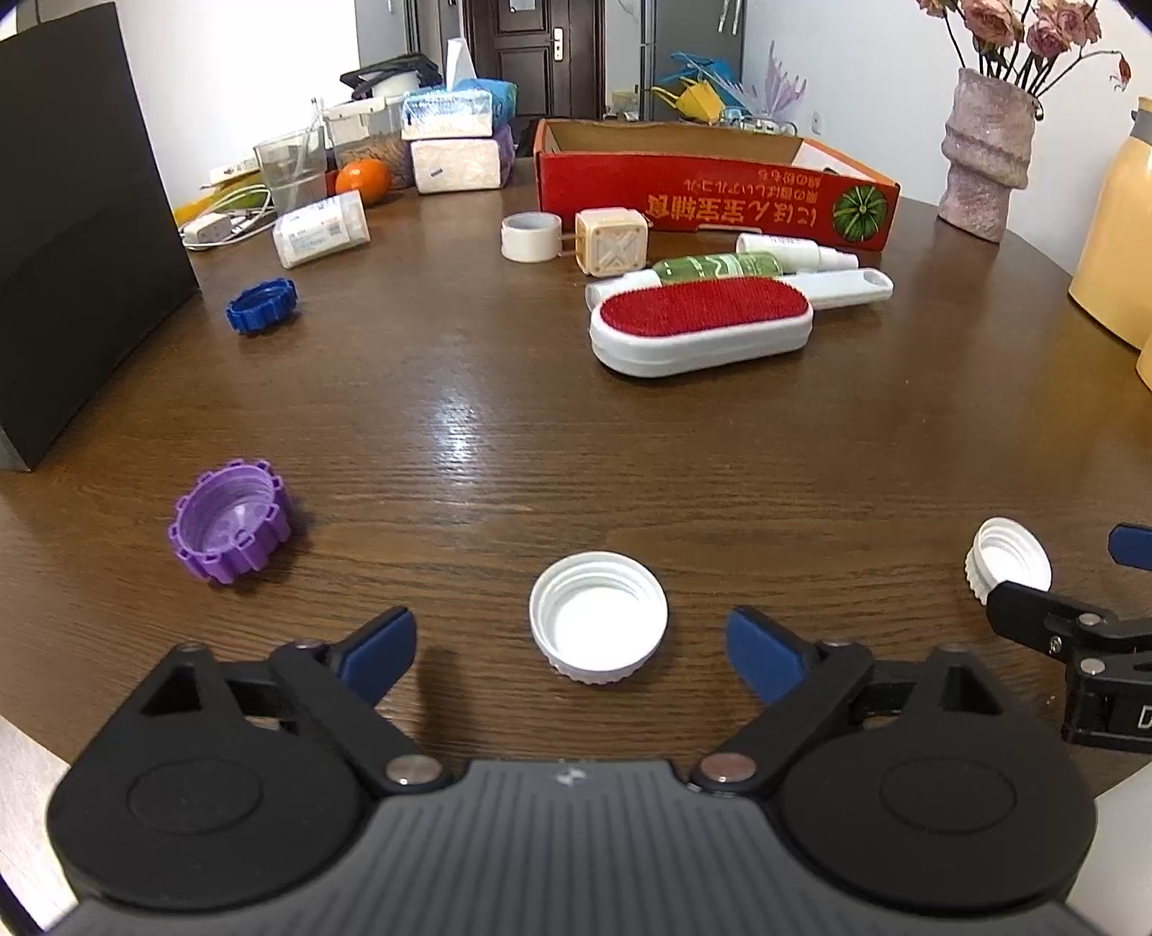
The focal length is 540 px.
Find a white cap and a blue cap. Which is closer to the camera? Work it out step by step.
White cap: pixel (597, 609), depth: about 16.5 cm
Blue cap: pixel (266, 304), depth: about 30.7 cm
Compare the depths: 16.5 < 30.7
Closer: white cap
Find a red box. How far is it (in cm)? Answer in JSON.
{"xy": [693, 177], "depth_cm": 37.8}
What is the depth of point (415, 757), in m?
0.061
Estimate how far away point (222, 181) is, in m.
0.536
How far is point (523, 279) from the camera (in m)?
0.350
